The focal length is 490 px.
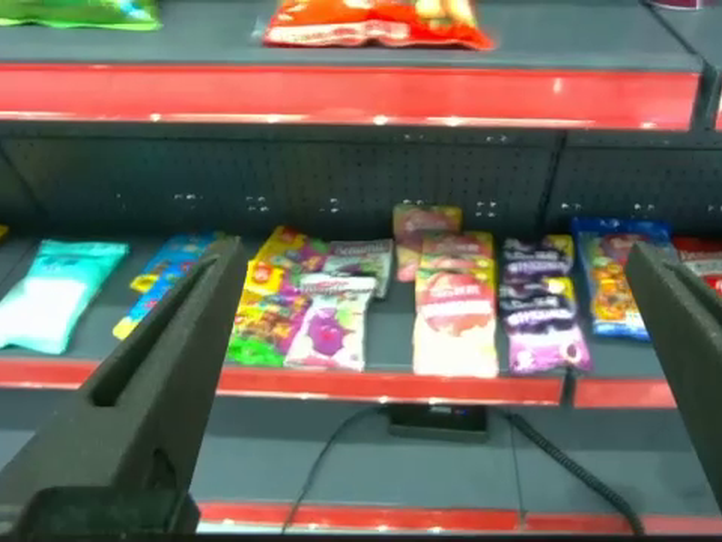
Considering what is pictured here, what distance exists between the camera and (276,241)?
2.692 ft

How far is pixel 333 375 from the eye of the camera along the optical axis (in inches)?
25.89

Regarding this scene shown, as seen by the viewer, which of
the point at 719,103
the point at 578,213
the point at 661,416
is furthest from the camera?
the point at 661,416

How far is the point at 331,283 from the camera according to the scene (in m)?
0.722

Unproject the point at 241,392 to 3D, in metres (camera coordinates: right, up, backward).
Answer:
(-0.161, -0.166, -0.687)

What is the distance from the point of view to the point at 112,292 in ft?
2.622

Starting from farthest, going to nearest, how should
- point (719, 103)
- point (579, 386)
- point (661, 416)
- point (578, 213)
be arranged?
point (661, 416)
point (578, 213)
point (579, 386)
point (719, 103)

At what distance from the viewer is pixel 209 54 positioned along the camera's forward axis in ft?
1.301

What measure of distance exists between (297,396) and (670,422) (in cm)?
79.4

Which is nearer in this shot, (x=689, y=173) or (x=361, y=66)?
(x=361, y=66)

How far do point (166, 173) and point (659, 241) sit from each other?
78.9 cm

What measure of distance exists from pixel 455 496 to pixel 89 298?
0.707 m

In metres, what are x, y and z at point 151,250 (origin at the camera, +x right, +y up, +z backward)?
(-0.343, 0.033, -0.849)

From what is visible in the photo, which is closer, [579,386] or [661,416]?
[579,386]

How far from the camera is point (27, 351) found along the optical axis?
0.746 metres

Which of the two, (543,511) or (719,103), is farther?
(543,511)

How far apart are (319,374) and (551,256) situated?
0.402 meters

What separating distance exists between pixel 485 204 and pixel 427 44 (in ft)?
1.457

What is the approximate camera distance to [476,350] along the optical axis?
2.142 feet

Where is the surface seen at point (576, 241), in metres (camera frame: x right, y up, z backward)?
(0.345, 0.046, -0.763)

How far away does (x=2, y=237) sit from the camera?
0.932m

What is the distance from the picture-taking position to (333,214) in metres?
0.840

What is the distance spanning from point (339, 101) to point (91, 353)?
0.554 metres
